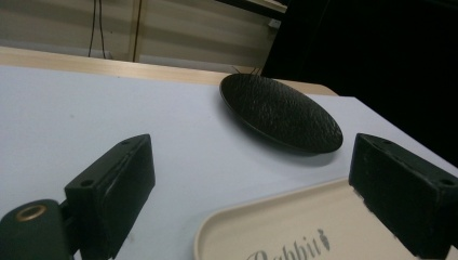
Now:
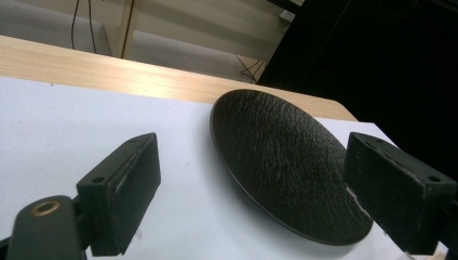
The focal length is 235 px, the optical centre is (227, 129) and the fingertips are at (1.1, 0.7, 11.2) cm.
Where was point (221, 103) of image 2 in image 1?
[225, 81]
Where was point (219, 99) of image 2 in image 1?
[223, 80]
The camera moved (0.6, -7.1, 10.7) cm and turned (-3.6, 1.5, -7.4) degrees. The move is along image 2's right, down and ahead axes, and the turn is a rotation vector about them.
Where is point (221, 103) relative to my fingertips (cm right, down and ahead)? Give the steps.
Match in image 1: (225, 81)
Lens distortion: small
With the camera's turn undone = (225, 81) rotated by (3.6, -1.5, 7.4) degrees = (226, 65)
Parallax in y = 65 − 103 = -38 px
Pixels from centre = 65 − 129 = -64 px
Depth = (focal length × move down − pixels from centre × move ahead) ÷ parallax = (235 × (-7.1) − (-64) × 10.7) ÷ (-38) = (-1668.5 − (-684.8)) ÷ (-38) = -983.7 ÷ (-38) = 25.9 cm
Right of the camera = (x − centre x) × depth ÷ focal length = (221 − 227) × 25.9 ÷ 235 = -0.7 cm
Down from the camera = (y − centre y) × depth ÷ focal length = (103 − 129) × 25.9 ÷ 235 = -2.9 cm
Offset = (right, down, depth) − fingertips = (-0.7, -2.9, 25.9) − (1.1, 0.7, 11.2) = (-1.8, -3.6, 14.7) cm
Between the fingers? no
